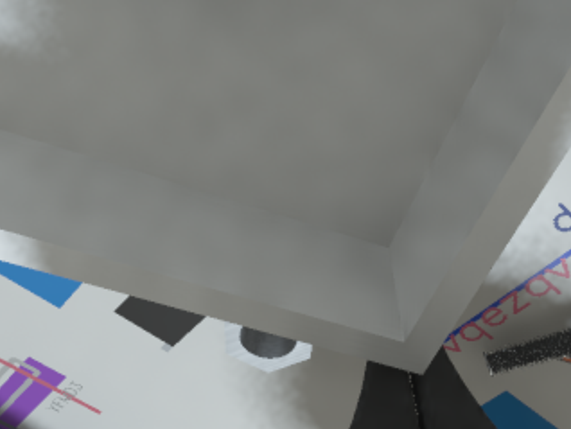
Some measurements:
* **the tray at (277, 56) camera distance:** 8 cm
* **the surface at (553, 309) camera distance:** 11 cm
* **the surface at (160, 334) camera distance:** 13 cm
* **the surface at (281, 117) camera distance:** 9 cm
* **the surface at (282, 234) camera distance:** 10 cm
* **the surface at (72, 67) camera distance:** 9 cm
